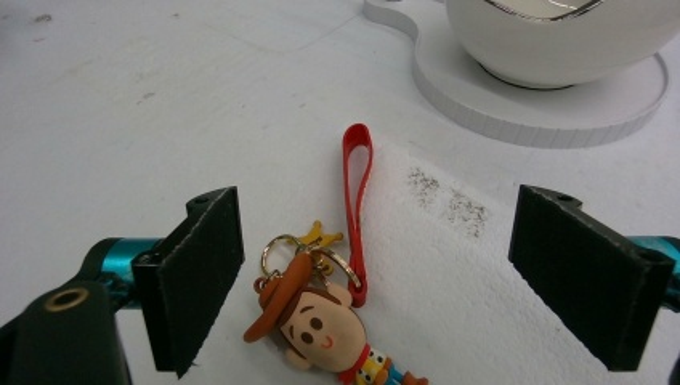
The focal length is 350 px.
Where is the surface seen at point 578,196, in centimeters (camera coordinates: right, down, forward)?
(12.9, 0.2, 18.7)

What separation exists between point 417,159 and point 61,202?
0.214m

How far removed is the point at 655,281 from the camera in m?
0.063

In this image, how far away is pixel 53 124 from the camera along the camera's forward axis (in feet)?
0.835

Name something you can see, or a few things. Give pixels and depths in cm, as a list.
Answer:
- cowboy-figure keychain (324, 324): 13.1 cm
- white mat (161, 113): 25.5 cm

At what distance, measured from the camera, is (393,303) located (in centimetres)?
15.6

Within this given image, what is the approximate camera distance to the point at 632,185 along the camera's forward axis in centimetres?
18.9

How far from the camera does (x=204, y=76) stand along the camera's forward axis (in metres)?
0.283

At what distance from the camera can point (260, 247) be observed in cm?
17.9

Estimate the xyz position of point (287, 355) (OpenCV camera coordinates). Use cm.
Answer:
(-2.0, 6.5, 13.8)

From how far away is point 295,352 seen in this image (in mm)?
138

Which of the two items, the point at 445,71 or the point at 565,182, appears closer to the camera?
the point at 565,182

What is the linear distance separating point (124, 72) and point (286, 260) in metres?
0.241

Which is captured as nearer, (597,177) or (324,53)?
(597,177)

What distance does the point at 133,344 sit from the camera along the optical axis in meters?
0.151

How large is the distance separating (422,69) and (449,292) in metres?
0.163

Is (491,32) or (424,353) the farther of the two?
(491,32)

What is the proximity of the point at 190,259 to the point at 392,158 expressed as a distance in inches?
6.20
